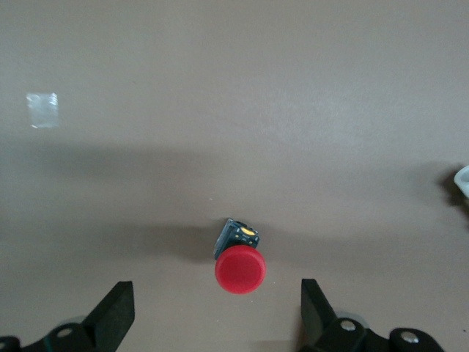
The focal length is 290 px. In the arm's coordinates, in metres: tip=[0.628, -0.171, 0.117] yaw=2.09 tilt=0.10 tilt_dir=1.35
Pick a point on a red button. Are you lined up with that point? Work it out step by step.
Red button: pixel (239, 268)
Spot straight below the gripper: (217, 222)
Error right in the picture ≈ 0.016 m
Error up in the picture ≈ -0.013 m
Picture right, in the arm's axes = (cos(yaw), sin(yaw)) = (cos(2.09), sin(2.09)) = (-0.496, 0.868)
Picture up, in the arm's axes = (-sin(yaw), cos(yaw)) = (-0.868, -0.496)
Move = error right × picture right + error up × picture up = 0.016 × (-0.496, 0.868) + (-0.013) × (-0.868, -0.496) = (0.003, 0.020) m
Goal = tip + move = (0.628, -0.171) + (0.003, 0.020) = (0.631, -0.151) m
Distance to move = √(0.003² + 0.020²) = 0.02022 m
Lined up (within 0.02 m)? 0.02022 ≥ 0.02, so no
